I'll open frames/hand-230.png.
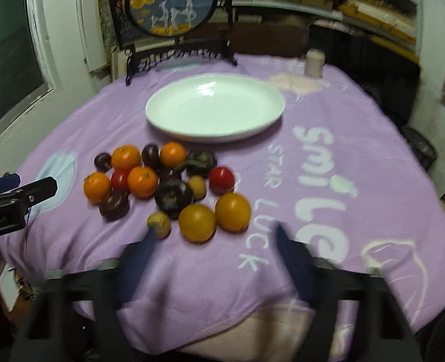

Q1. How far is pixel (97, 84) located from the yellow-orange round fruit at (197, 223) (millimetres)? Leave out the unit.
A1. 1659

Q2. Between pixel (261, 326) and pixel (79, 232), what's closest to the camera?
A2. pixel (261, 326)

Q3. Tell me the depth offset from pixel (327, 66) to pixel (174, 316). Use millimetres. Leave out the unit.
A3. -493

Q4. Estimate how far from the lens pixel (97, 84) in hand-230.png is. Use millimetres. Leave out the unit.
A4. 1212

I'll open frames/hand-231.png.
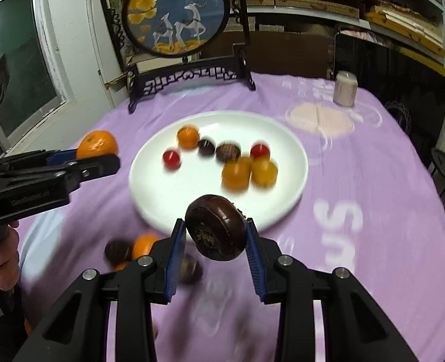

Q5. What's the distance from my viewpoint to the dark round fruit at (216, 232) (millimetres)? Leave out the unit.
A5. 104

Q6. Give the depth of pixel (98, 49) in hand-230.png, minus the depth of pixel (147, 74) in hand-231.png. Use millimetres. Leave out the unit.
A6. 554

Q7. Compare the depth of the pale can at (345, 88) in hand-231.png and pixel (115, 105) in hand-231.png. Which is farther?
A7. pixel (115, 105) in hand-231.png

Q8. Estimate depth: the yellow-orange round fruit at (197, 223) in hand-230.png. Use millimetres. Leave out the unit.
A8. 172

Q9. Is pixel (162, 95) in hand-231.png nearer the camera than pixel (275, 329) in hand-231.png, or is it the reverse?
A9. pixel (275, 329) in hand-231.png

